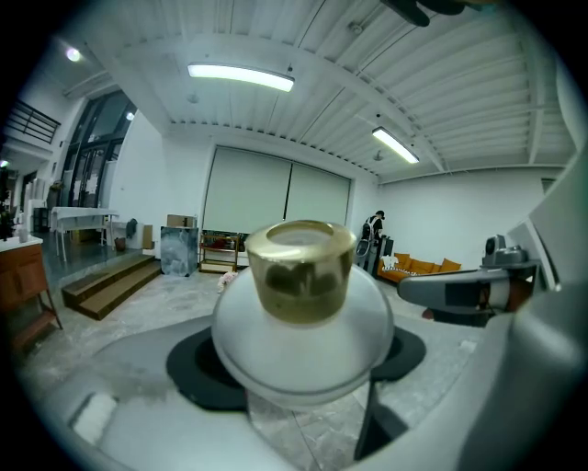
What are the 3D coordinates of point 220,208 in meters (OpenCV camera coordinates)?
(-1.641, -0.647, 2.700)

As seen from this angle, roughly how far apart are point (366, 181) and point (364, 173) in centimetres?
24.3

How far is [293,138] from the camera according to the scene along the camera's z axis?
8.672 feet

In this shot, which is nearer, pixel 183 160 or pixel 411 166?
pixel 183 160

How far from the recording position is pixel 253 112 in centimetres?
189.5

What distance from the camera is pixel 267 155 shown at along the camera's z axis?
2893 mm

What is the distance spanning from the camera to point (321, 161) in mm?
3067

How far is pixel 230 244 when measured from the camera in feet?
9.285

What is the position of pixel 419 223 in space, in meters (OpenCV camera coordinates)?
(2.942, -0.381, 2.719)

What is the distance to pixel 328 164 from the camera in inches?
123.62

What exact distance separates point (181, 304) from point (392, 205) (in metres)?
4.876

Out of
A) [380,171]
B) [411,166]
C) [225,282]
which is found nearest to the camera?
[225,282]

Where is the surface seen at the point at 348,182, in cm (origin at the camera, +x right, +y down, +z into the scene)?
(143.4, -157.5, 361.2)

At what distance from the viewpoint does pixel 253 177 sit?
2854 millimetres

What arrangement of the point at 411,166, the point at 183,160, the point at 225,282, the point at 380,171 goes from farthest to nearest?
1. the point at 380,171
2. the point at 411,166
3. the point at 183,160
4. the point at 225,282

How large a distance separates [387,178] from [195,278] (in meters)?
5.163

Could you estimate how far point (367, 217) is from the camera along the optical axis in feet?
12.117

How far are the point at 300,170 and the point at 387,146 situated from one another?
1982mm

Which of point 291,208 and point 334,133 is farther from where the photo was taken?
point 291,208

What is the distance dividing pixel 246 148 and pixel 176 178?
1.595 metres

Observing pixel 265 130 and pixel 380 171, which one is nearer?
pixel 265 130

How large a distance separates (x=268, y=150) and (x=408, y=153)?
274.2cm

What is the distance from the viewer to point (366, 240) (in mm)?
3282
